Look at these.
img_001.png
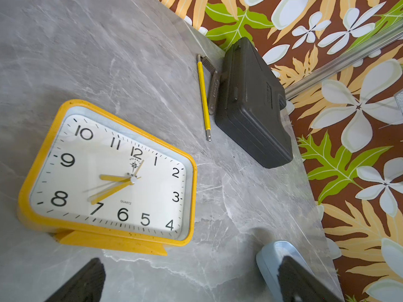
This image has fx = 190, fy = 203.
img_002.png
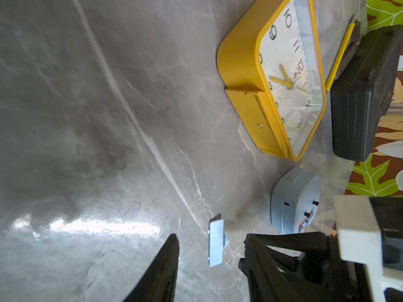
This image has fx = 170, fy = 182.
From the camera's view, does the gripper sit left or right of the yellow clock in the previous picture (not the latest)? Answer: right
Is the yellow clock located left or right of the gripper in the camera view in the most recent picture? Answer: right
